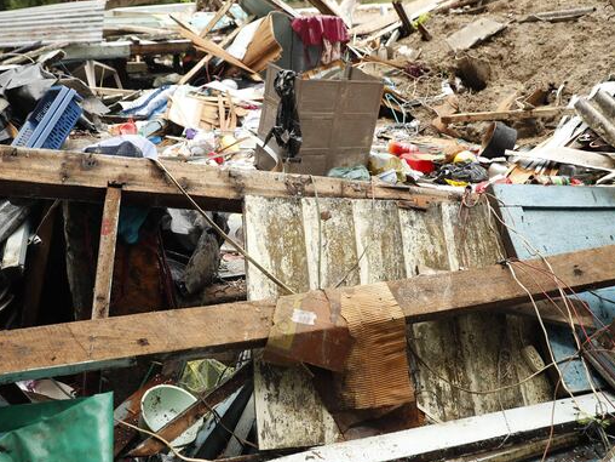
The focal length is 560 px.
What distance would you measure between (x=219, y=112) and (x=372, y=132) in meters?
2.37

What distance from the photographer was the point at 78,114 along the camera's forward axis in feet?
13.3

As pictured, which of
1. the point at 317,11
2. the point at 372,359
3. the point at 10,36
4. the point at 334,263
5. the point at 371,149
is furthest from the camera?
the point at 317,11

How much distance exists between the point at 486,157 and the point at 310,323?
12.4 ft

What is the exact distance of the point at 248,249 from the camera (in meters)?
2.59

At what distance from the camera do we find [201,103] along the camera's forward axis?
259 inches

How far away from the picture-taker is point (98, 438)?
77.7 inches

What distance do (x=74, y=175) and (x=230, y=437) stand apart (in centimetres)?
140

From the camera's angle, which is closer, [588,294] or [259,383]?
[259,383]

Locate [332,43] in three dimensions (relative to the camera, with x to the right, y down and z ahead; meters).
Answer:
(0.36, -2.72, 7.94)

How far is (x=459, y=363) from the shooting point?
8.67 ft

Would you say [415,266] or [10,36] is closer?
[415,266]

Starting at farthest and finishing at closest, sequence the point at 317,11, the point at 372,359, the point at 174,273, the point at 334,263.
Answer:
the point at 317,11, the point at 174,273, the point at 334,263, the point at 372,359

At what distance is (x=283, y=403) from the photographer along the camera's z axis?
236cm

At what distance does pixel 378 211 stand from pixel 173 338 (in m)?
1.28

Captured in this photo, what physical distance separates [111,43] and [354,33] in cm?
529

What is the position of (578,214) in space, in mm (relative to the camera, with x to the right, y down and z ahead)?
(1502, -96, 3091)

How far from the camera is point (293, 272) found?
2634 mm

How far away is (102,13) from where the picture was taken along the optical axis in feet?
25.1

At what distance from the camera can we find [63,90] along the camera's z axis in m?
4.06

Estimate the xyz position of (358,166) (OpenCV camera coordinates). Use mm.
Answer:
(456, -571, 4905)

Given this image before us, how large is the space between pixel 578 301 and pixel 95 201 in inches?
93.6

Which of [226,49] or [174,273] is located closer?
[174,273]
